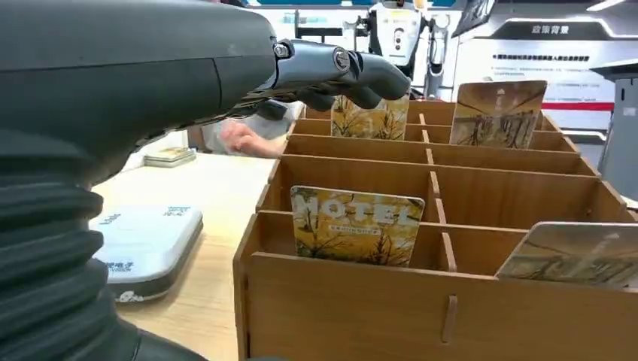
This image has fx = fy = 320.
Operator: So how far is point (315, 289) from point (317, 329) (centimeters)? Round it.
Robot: 2
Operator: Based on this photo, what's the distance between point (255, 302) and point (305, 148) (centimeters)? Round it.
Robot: 11
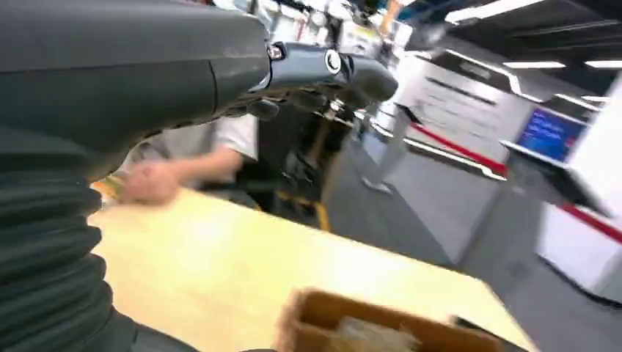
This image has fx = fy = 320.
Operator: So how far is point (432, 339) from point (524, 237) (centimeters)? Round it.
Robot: 136
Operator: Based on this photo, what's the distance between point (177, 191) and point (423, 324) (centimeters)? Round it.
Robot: 48
